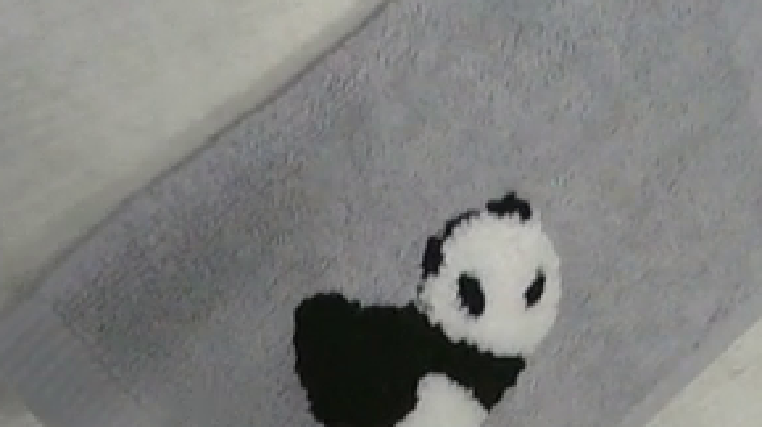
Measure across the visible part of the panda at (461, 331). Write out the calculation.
Physical size ≈ 6.7 cm
Opposite edges: (311, 414), (557, 280)
Apparent size = √((557 − 311)² + (414 − 280)²) = 280 px
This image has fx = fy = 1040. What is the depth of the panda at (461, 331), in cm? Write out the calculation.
Depth = focal length × physical size ÷ apparent size = 1040 × 6.7 ÷ 280 = 24.9 cm
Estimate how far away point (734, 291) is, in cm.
27.8
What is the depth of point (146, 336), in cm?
20.1
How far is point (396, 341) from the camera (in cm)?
22.9
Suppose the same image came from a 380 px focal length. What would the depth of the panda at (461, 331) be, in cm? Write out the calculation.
Depth = focal length × physical size ÷ apparent size = 380 × 6.7 ÷ 280 = 9.1 cm
